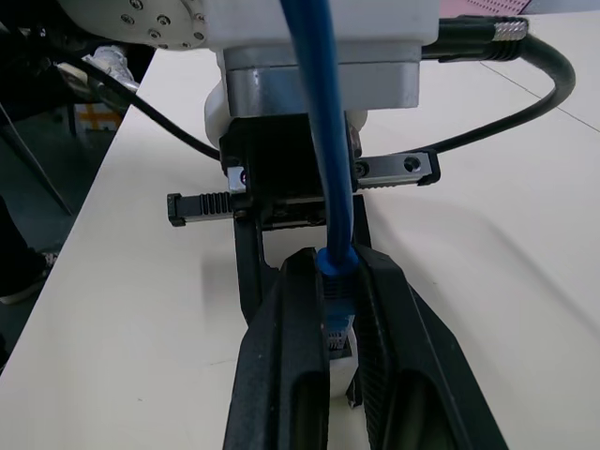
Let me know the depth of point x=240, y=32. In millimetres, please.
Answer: I'd estimate 75 mm.
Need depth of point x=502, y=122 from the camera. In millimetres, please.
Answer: It's roughly 148 mm from the lens.
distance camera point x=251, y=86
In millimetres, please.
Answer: I'd estimate 81 mm.
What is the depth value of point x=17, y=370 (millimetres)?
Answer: It's 163 mm away.
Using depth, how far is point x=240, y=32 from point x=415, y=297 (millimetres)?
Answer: Close to 64 mm.
